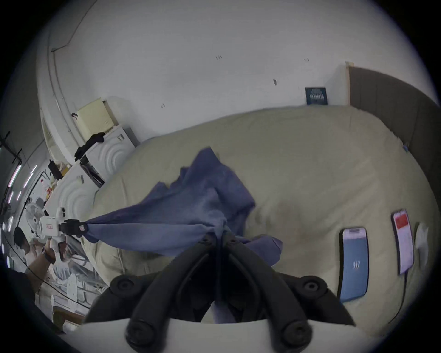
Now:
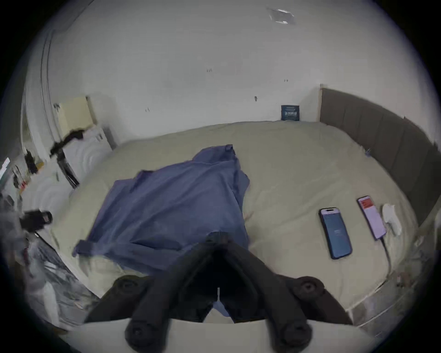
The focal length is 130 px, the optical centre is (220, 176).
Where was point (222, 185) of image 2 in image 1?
[226, 190]
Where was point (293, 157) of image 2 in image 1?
[318, 152]
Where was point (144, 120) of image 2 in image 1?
[162, 117]
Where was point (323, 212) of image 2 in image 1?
[345, 233]
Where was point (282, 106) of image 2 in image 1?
[307, 88]
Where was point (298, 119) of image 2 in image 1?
[325, 103]
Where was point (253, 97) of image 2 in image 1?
[271, 81]
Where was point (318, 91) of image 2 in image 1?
[344, 70]
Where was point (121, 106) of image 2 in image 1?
[137, 106]
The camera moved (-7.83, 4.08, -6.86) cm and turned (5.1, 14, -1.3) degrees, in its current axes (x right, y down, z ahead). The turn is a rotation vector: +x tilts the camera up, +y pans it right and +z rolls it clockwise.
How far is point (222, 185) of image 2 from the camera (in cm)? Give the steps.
Match in image 1: (226, 190)
Lens distortion: small
Corrected for the turn = (226, 190) rotated by (-5.1, -14, 1.3) degrees = (193, 202)
Parallax in x = 193 − 222 = -29 px
Pixels from centre = 193 − 220 = -27 px
Depth = (focal length × move right − pixels from centre × move ahead) / parallax = (130 × (-7.83) − (-27) × (-6.86)) / (-29) = (-1017.9 − 185.22) / (-29) = -1203.12 / (-29) = 41.5 cm
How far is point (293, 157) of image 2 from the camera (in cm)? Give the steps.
Match in image 1: (318, 152)
Lens distortion: too large to triangulate
Depth ≈ 48.9 cm
